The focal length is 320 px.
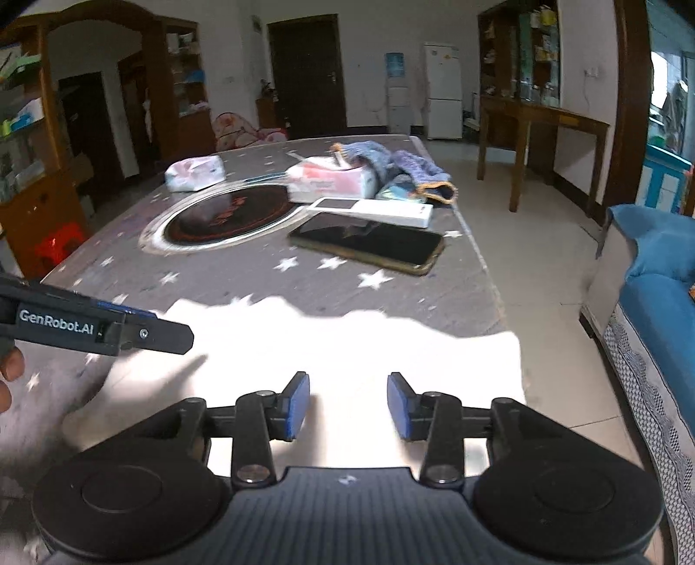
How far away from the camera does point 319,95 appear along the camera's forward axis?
4.04m

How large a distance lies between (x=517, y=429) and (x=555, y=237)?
2122 mm

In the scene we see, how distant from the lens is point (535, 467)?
0.05 metres

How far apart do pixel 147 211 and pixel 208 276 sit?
0.39 metres

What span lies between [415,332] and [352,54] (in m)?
4.96

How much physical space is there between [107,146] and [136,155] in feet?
1.75

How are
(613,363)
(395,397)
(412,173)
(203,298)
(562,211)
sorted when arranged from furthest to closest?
(562,211), (613,363), (412,173), (203,298), (395,397)

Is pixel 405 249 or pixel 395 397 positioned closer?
pixel 395 397

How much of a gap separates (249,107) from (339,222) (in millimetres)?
4171

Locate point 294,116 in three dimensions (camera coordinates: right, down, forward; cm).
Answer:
(-79.8, -276.4, 422.3)

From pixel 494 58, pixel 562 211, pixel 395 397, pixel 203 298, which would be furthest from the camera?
pixel 494 58

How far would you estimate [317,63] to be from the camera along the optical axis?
147.35 inches

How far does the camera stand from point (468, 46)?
10.900 ft

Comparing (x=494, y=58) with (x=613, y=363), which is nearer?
(x=613, y=363)

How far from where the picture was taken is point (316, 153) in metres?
0.75

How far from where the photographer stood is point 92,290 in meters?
0.33

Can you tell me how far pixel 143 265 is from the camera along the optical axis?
367mm

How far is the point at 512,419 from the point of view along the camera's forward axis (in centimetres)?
7.4

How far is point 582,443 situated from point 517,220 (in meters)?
2.23

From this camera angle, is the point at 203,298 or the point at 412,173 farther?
the point at 412,173

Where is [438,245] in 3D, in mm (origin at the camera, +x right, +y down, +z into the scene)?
(94, -58, 320)

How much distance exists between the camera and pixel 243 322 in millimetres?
227

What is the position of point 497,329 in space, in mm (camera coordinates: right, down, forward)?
(118, 22, 233)
